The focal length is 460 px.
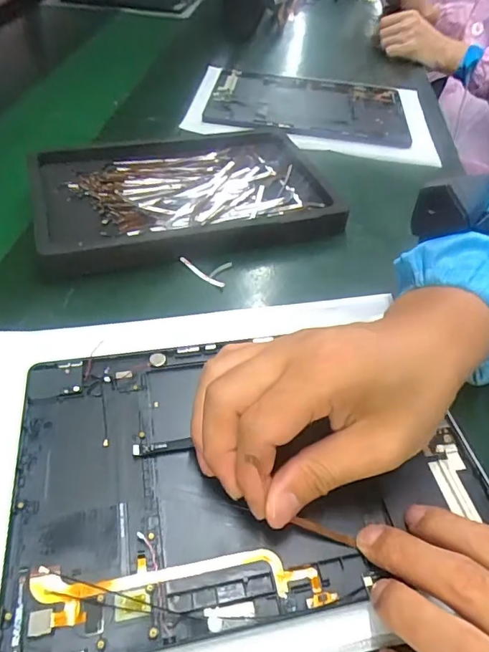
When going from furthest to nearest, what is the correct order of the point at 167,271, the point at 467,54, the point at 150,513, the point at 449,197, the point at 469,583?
the point at 467,54, the point at 167,271, the point at 449,197, the point at 150,513, the point at 469,583

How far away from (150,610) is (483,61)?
832 mm

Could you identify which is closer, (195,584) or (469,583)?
(469,583)

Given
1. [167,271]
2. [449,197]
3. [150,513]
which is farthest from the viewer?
[167,271]

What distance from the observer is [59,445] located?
245 millimetres

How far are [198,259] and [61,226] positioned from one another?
103 millimetres

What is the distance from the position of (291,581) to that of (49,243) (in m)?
0.260

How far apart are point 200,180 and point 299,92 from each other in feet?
0.825

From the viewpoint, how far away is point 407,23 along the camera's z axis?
0.704 metres

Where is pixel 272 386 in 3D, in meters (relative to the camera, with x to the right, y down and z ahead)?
(0.013, 0.028, 0.212)

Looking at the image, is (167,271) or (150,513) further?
(167,271)

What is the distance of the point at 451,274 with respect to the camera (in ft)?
0.864

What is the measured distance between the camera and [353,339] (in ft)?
0.713

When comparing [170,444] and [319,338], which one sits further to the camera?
[170,444]

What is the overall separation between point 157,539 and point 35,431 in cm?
8.9

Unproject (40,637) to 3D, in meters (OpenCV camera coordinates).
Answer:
(-0.082, 0.125, 0.186)

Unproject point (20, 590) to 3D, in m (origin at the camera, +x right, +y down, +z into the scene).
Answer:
(-0.096, 0.113, 0.198)

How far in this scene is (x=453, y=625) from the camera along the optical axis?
0.525 ft

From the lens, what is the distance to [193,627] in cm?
19.3

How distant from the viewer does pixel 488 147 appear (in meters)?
0.821

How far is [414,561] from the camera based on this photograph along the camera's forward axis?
0.191 meters

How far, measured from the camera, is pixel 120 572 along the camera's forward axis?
20.5 centimetres

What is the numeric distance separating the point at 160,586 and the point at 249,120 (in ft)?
1.525
